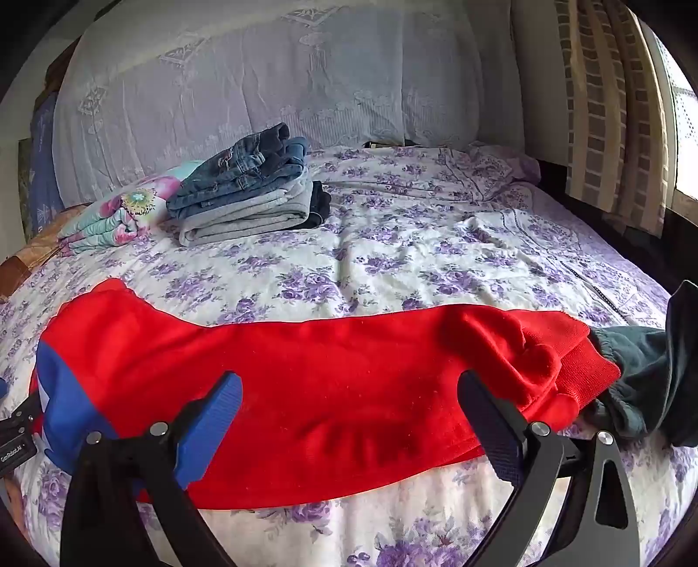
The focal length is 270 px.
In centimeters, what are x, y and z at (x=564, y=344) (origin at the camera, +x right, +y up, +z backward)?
(14.3, -3.1, -13.6)

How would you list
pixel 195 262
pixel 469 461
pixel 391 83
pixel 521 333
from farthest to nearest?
pixel 391 83 → pixel 195 262 → pixel 521 333 → pixel 469 461

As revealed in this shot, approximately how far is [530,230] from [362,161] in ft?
1.465

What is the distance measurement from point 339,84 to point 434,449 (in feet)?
2.693

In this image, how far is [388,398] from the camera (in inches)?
5.57

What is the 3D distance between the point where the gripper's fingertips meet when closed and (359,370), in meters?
0.036

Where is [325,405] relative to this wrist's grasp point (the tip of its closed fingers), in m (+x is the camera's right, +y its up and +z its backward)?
(-0.016, -0.025, -0.013)

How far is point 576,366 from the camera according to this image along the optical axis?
13.1 cm

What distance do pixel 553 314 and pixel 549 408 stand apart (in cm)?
8.3

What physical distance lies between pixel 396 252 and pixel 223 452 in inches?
11.71

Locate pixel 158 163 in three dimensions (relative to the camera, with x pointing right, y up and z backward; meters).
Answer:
(-0.675, 0.470, -0.677)

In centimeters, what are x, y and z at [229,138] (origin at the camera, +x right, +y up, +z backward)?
(-38.3, 50.4, -68.0)

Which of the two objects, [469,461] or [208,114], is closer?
[469,461]

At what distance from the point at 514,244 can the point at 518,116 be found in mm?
622

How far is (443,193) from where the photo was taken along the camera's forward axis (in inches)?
23.31

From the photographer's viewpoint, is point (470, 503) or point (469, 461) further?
point (469, 461)

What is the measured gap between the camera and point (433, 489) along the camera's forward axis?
0.347ft

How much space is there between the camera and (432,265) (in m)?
0.307

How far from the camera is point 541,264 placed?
0.992 ft

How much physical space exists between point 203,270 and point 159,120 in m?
0.774

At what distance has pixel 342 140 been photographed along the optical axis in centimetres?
67.3

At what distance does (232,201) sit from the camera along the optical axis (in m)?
0.388

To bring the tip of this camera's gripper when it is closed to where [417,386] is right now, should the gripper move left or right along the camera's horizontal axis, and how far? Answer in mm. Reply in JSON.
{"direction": "right", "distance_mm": 37}

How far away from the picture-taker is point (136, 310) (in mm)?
184

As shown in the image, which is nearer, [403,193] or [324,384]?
[324,384]

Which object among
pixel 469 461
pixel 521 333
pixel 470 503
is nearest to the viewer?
pixel 470 503

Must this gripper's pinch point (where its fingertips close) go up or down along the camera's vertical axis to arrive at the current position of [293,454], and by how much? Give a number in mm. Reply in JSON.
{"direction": "down", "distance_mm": 38}
